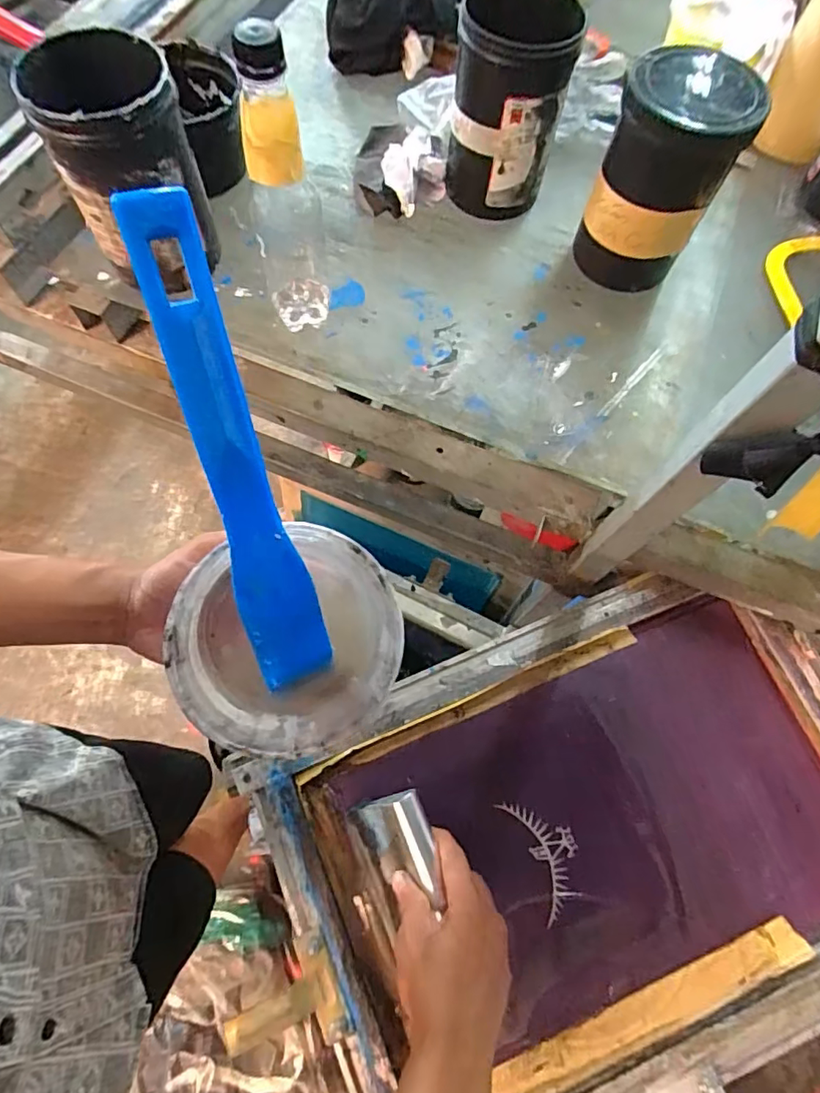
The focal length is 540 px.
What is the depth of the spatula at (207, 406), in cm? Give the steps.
Opposite edges: (144, 188), (302, 681)
True span ≈ 27.5 cm
Span in the image = √((302 - 144)² + (681 - 188)²) = 518 px
Depth = focal length × true span / span in the image = 540 × 27.5 / 518 = 28.7 cm
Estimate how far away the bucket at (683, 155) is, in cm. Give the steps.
Opposite edges: (726, 54), (583, 275)
True span ≈ 24.1 cm
Span in the image = √((726 - 583)² + (275 - 54)²) = 263 px
Depth = focal length × true span / span in the image = 540 × 24.1 / 263 = 49.5 cm
